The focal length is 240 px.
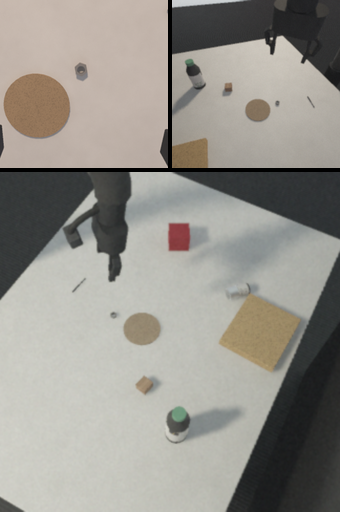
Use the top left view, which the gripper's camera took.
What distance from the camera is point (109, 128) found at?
35.9 centimetres

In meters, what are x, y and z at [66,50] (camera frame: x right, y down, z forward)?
(-0.024, -0.046, 0.330)

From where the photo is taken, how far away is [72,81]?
0.341 meters

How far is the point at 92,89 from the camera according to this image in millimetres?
344

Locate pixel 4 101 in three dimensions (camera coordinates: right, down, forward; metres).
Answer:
(-0.116, 0.026, 0.341)

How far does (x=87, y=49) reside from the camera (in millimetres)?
331

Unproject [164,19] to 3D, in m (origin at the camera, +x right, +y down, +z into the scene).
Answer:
(0.104, -0.084, 0.324)

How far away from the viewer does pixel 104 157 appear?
1.215 feet

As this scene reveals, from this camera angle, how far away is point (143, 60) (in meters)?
0.336

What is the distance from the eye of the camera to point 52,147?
36.4 centimetres

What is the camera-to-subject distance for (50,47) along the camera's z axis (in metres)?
0.329

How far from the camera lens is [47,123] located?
1.151 feet
